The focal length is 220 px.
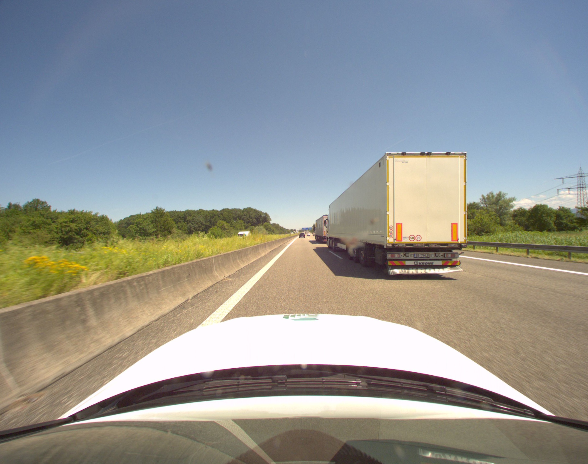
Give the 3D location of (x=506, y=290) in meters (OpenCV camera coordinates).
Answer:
(5.26, 1.48, 5.54)

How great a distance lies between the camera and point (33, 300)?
2588 millimetres

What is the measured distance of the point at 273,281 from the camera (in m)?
6.91

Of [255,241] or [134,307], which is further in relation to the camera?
[255,241]

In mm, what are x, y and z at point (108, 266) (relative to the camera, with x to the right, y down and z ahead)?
(-3461, 646, 4011)

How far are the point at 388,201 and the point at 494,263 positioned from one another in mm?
7584

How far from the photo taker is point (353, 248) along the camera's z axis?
1161cm

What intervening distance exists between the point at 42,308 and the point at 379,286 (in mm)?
6350

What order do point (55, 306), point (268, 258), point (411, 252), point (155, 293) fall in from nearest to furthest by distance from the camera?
1. point (55, 306)
2. point (155, 293)
3. point (411, 252)
4. point (268, 258)

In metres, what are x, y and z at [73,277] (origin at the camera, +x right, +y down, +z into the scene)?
(-3.20, 0.66, 3.13)

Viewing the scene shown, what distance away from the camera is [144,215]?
6053cm

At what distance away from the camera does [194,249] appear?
23.0ft

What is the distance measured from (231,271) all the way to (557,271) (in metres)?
12.0

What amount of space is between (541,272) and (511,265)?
70.6 inches

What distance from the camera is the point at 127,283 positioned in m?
3.59

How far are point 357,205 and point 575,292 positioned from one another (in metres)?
6.93

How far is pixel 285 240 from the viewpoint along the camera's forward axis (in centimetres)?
3846

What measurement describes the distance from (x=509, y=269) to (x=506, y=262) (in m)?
3.00

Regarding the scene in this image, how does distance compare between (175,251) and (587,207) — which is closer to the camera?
(175,251)

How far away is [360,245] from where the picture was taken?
10266 millimetres

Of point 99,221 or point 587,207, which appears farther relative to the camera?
point 99,221

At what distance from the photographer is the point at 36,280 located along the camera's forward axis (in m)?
3.13

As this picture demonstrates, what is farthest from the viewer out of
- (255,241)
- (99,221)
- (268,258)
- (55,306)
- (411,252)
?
(99,221)
